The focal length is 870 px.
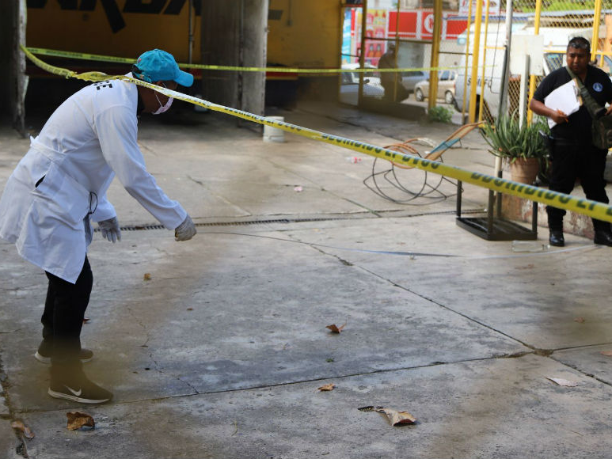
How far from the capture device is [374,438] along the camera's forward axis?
158 inches

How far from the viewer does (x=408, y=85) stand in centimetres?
2408

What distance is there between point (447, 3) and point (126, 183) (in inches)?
1298

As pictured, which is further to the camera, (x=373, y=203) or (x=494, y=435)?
(x=373, y=203)

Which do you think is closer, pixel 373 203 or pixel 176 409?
pixel 176 409

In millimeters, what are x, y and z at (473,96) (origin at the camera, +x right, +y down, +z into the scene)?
(3048, -2410, 15991)

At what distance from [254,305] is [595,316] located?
2296mm

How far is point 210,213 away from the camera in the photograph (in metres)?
8.94

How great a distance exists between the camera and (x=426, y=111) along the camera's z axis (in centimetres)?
1816

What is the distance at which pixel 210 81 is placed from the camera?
17.6 metres

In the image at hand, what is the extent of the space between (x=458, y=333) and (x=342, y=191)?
16.2 feet

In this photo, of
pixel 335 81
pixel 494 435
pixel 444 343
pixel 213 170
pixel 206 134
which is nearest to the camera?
pixel 494 435

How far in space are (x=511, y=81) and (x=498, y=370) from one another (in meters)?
12.0

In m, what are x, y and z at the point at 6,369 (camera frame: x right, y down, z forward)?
(-1.61, 0.75, 4.66)

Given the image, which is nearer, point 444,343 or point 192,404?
point 192,404

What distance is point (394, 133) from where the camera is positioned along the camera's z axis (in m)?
16.1

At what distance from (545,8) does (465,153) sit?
254 inches

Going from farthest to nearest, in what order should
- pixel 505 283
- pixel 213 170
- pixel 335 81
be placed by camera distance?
pixel 335 81 > pixel 213 170 > pixel 505 283

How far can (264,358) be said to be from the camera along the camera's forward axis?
5003 mm

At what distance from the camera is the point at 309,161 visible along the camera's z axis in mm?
12312

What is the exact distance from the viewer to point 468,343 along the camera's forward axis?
17.5 feet

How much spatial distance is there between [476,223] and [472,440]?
474 centimetres

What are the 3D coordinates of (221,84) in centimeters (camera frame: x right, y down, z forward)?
(-165, -283, 1700)
